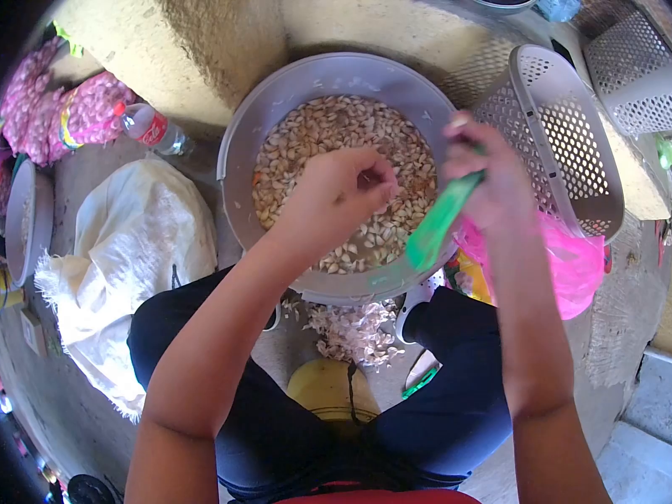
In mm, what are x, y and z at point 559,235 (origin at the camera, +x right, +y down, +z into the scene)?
(372, -31, 314)

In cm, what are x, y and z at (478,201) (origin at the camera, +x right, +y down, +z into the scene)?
(11.9, -4.4, 19.3)

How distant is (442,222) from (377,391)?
2.165 feet

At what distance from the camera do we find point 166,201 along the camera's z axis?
41.1 centimetres

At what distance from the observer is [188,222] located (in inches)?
16.77

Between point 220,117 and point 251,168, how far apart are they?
0.491ft

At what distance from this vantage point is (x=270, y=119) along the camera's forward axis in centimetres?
56.4

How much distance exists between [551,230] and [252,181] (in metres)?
0.628

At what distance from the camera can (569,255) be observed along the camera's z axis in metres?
0.277

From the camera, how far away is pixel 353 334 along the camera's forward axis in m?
0.631

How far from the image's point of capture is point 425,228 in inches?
9.09

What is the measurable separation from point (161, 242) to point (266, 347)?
40.5 cm

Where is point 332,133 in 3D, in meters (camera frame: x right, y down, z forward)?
(-0.015, -0.301, 0.611)

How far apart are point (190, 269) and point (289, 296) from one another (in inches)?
12.21

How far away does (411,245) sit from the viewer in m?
0.240

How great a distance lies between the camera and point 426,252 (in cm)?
23.0

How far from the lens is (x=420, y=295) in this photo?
62.7 cm
